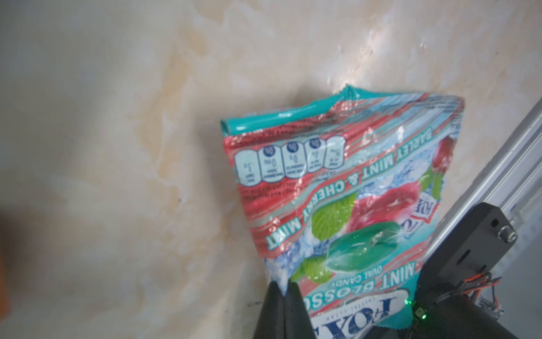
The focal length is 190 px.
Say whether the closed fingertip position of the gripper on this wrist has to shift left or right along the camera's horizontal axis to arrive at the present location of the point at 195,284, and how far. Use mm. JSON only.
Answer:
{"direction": "left", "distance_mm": 45}

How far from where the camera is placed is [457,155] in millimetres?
131

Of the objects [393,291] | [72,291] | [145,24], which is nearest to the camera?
[145,24]

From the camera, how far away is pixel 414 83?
0.336ft

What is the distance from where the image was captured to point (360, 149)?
79 millimetres

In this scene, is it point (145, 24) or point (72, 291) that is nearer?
point (145, 24)

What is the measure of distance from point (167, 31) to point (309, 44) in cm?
5.5

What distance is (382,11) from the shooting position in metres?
0.09

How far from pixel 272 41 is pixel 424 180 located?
96 millimetres

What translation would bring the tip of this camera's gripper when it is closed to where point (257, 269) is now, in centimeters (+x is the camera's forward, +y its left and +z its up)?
(1.9, 1.2, -0.1)

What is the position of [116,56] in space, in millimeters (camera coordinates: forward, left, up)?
(65, 55, 39)

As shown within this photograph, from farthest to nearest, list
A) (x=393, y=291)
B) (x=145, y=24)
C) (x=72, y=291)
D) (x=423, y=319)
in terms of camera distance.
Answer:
(x=423, y=319) > (x=393, y=291) > (x=72, y=291) > (x=145, y=24)

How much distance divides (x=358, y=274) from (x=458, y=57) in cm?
12.4

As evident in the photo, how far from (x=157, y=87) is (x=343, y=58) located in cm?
8.0

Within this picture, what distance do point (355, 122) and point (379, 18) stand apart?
50 millimetres

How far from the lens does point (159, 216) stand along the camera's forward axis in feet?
0.29

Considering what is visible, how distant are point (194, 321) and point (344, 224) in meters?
0.10

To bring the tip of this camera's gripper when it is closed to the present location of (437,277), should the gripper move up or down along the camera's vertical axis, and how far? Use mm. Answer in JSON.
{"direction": "down", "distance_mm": 25}

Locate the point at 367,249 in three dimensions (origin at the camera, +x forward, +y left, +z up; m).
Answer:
(0.096, -0.046, -0.033)

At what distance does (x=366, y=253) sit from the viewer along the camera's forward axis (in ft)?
0.32

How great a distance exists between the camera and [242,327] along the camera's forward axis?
0.13 metres

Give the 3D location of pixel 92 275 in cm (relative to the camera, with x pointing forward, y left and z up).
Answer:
(8.7, 8.6, -4.2)

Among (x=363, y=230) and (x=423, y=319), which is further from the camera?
(x=423, y=319)

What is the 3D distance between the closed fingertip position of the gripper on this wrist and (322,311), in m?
0.03

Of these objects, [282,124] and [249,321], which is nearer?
[282,124]

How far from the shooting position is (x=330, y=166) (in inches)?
3.01

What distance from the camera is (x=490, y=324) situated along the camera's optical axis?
0.475 feet
